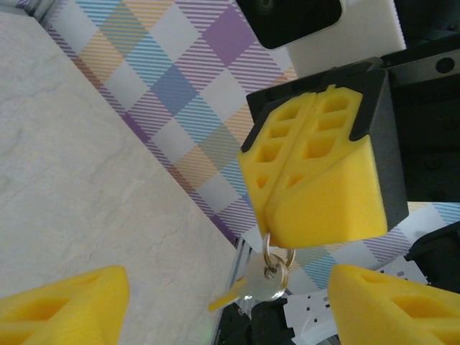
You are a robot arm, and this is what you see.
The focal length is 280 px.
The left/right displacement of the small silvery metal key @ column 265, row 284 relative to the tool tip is 0.4 inches right.
